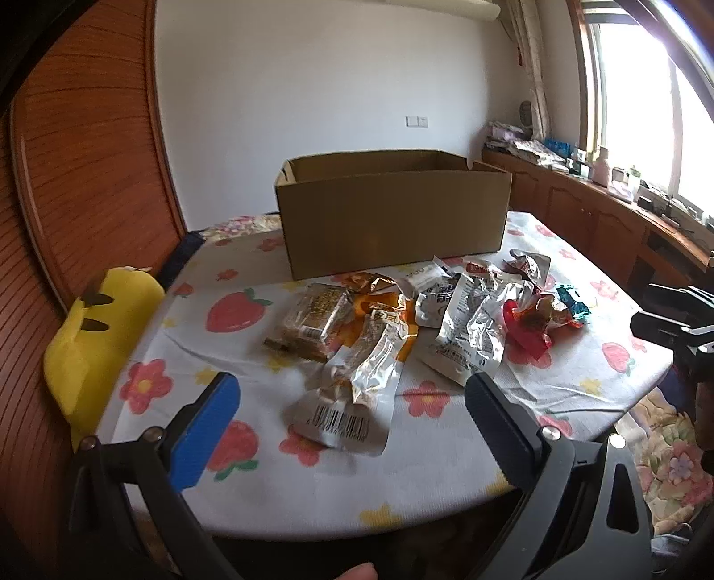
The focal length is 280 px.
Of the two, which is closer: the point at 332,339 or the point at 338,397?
the point at 338,397

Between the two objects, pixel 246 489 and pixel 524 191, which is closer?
pixel 246 489

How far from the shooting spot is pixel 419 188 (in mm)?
287

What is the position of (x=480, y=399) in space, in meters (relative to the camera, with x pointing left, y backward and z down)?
(-0.047, -0.091, 0.039)

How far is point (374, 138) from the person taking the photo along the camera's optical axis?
5.748 feet

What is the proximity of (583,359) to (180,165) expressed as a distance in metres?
2.33

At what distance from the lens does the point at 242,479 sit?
0.14 meters

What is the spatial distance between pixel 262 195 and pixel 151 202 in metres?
1.21

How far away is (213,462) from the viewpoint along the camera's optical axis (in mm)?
149

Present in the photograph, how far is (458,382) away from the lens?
0.19 meters

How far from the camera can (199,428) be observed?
7.1 centimetres

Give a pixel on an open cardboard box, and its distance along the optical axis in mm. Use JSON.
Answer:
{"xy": [393, 214], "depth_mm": 302}

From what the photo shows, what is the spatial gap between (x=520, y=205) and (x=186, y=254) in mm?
1977

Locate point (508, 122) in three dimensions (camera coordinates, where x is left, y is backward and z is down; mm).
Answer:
(-1293, -1708, -1468)

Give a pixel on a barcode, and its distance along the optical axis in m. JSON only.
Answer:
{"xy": [341, 423], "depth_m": 0.172}

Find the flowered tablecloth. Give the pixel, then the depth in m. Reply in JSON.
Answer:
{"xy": [250, 473], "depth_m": 0.145}

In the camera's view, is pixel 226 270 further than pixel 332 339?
Yes

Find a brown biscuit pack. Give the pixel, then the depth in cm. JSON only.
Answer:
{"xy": [313, 321], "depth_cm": 23.9}

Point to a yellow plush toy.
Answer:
(103, 330)

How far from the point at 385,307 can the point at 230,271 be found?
9.43 inches

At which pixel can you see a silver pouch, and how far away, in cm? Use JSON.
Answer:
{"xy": [473, 339], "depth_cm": 21.2}

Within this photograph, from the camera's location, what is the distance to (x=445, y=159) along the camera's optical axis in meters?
0.46

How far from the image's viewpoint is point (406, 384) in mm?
202
